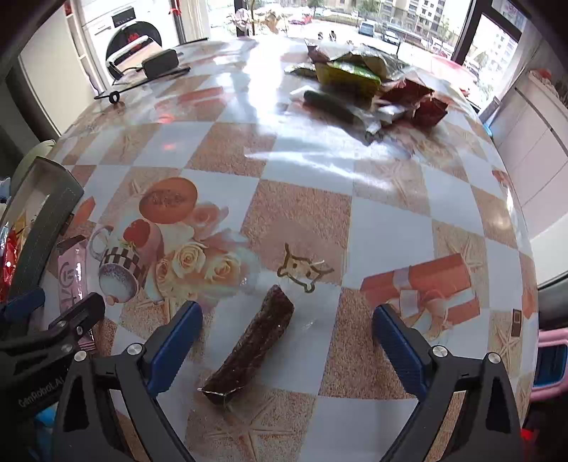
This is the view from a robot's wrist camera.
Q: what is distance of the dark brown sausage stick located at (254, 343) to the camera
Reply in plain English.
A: Depth: 0.099 m.
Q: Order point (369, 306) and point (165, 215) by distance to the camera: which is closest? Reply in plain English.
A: Point (369, 306) is closest.
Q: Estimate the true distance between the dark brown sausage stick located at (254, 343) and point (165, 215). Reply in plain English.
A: Best guess: 0.104 m.
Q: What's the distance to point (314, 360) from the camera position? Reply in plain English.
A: It's 0.102 m away.
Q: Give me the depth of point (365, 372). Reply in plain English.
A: I'd estimate 0.099 m.
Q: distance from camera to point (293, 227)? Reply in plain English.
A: Estimated at 0.133 m.
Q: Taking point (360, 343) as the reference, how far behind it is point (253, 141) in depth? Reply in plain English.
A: The gap is 0.058 m.
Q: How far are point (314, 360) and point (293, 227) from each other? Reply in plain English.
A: It's about 0.078 m.
